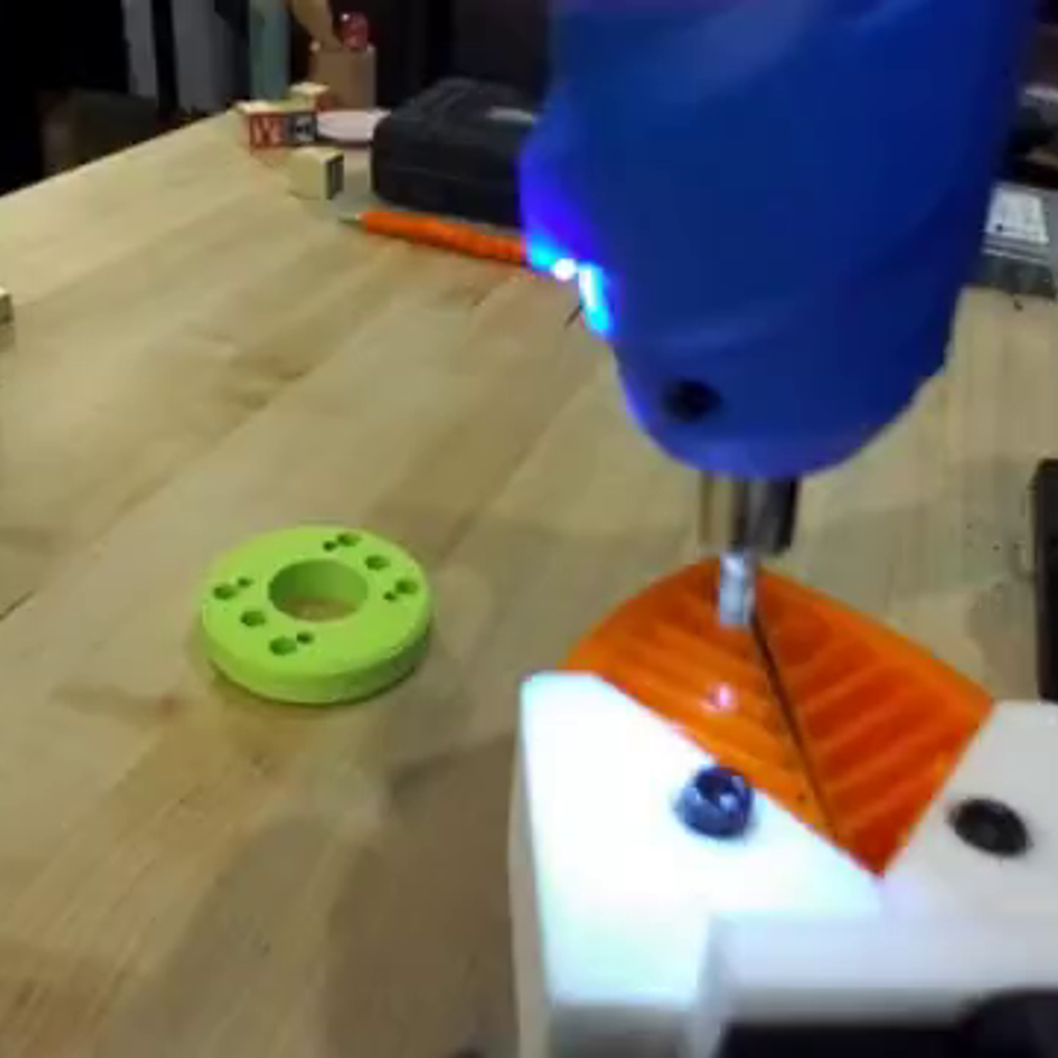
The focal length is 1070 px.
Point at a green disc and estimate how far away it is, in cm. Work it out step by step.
Position in the image: (318, 592)
Endpoints: (201, 615), (430, 615)
Apparent span = 430 - 201 = 229 px
True span ~ 8.5 cm
Distance = focal length * true span / apparent span = 1070 * 8.5 / 229 = 39.7 cm
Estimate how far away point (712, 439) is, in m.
0.108
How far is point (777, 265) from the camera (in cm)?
9.5
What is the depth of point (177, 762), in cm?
36.2
